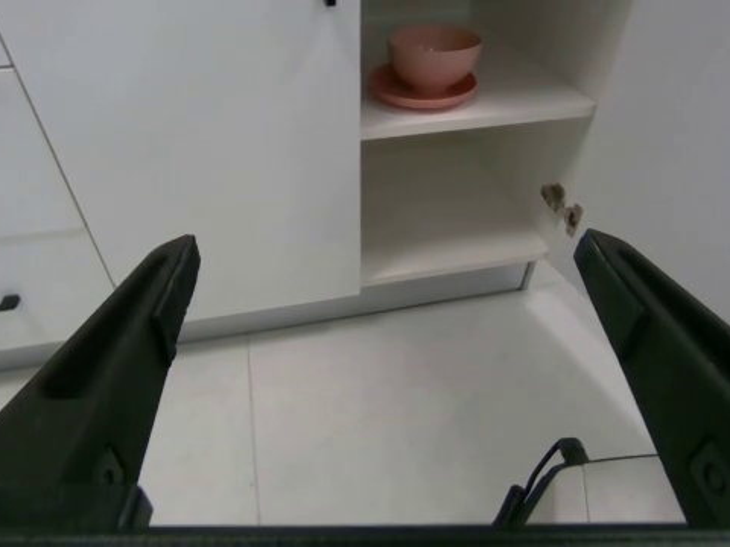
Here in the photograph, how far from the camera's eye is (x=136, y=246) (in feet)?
2.311

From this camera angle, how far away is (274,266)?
0.780m

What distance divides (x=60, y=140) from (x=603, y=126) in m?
0.738

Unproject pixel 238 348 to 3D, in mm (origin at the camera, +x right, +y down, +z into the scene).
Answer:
(-227, 136, 899)

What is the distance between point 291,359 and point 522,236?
0.486m

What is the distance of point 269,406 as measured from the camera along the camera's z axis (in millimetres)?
815

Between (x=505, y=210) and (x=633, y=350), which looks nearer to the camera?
(x=633, y=350)

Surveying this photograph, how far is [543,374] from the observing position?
870mm

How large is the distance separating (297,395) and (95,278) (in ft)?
1.179

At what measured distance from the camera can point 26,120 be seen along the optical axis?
57.5 cm

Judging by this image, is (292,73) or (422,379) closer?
(292,73)

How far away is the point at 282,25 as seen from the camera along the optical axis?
56.6 cm

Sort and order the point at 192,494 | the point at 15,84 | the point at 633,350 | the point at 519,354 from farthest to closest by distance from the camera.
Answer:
1. the point at 519,354
2. the point at 192,494
3. the point at 15,84
4. the point at 633,350

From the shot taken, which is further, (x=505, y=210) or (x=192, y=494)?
(x=505, y=210)

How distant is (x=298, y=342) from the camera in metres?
0.910

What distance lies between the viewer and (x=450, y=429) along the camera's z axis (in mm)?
792

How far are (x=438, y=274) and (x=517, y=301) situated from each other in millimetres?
205

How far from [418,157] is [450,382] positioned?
0.511m

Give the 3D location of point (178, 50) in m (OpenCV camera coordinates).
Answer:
(-0.207, -0.249, 0.560)

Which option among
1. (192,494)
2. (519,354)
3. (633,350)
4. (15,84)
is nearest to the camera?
(633,350)

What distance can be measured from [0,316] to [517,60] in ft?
3.056

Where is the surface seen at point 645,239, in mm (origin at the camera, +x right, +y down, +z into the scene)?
(404, -49, 724)

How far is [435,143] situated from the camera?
1.141m
